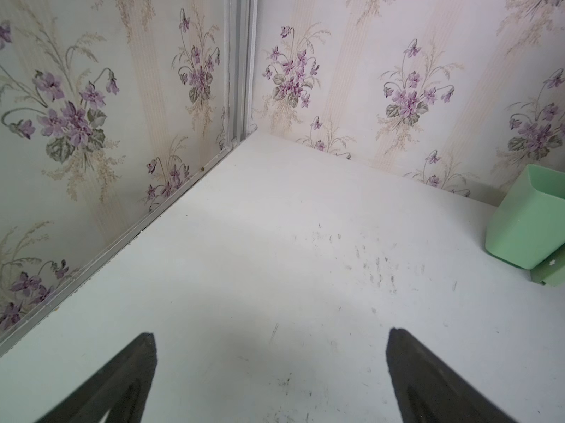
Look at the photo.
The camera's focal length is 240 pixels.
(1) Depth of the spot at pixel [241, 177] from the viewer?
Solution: About 39.8 cm from the camera.
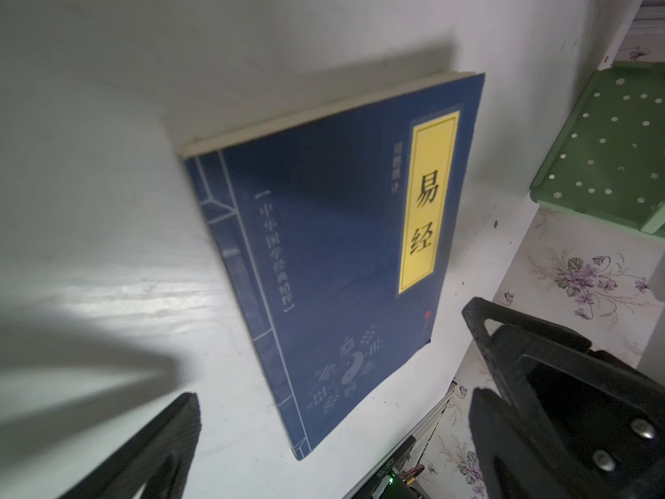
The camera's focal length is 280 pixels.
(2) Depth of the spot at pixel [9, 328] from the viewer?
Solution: About 6.3 cm from the camera.
